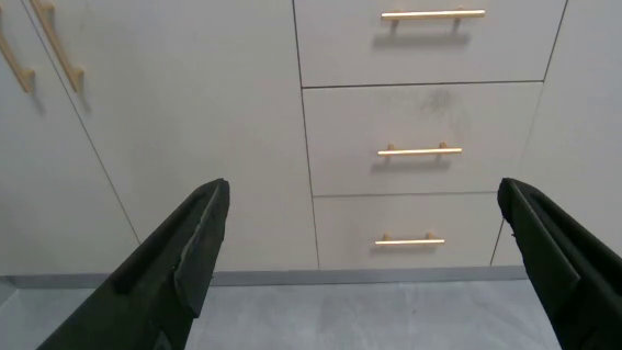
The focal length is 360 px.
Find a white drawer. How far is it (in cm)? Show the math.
Pixel: (361, 49)
Endpoints: (298, 43), (553, 43)
Size in pixels = 553 − 298 = 255 px
Actual size ≈ 40.5 cm
Depth = focal length × actual size / size in pixels = 360 × 40.5 / 255 = 57.2 cm
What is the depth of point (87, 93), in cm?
62.0
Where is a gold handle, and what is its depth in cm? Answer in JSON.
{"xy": [71, 72], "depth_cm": 59.3}
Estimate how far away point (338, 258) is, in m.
0.876
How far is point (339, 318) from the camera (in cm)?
84.8
